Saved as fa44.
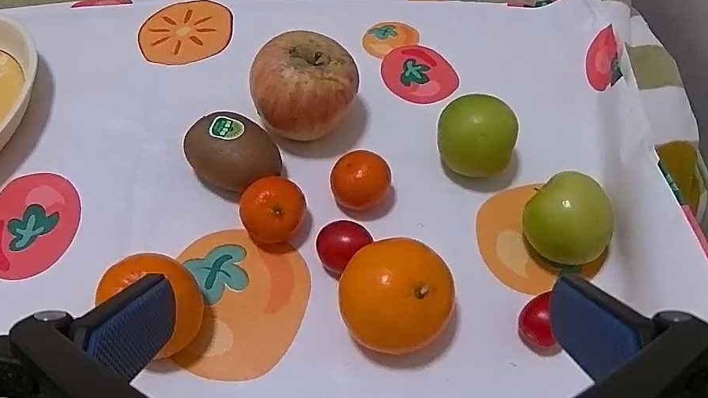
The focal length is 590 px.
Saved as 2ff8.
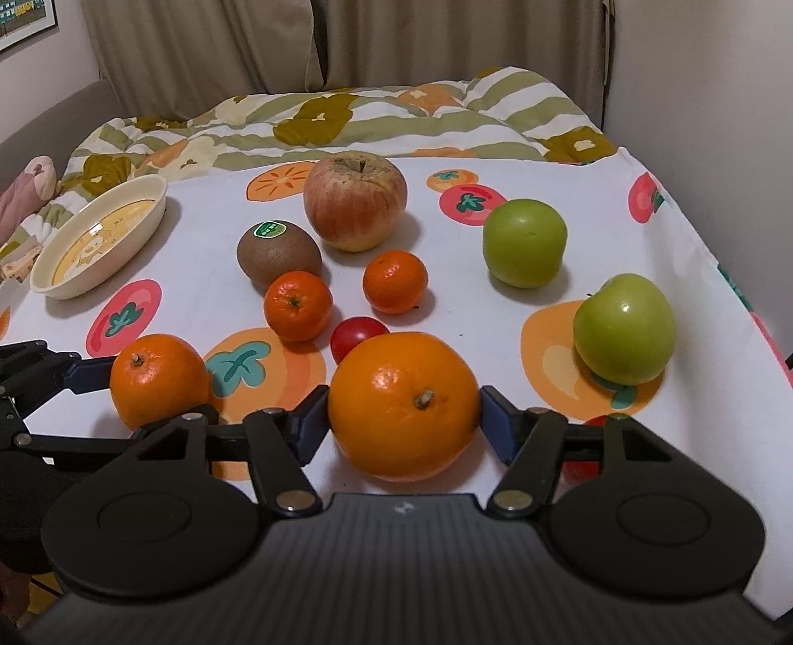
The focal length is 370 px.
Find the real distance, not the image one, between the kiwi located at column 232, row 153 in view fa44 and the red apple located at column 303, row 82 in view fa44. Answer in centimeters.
6.1 cm
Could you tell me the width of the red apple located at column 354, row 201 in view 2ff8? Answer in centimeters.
Roughly 6.9 cm.
